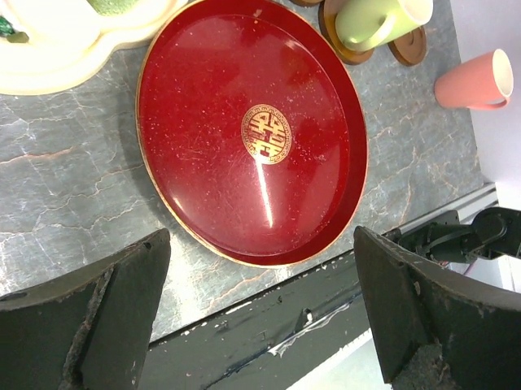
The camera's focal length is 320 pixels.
**Question:** How far forward until the jaws are level with the gold emblem at pixel (266, 132)? Use a full sentence.
**Answer:** The along-axis distance from the fingertips to the gold emblem at pixel (266, 132) works out to 21.7cm.

**Question:** Say whether the pale green mug at pixel (366, 23) is less than 30cm from the pincer tips.
**Answer:** No

**Question:** Along the line the hand is pointing, how far ahead of the fingertips does the brown coaster at pixel (328, 20) lie? Use a full sentence.
**Answer:** Along the tool axis, the brown coaster at pixel (328, 20) sits beyond the tool tip by 38.6cm.

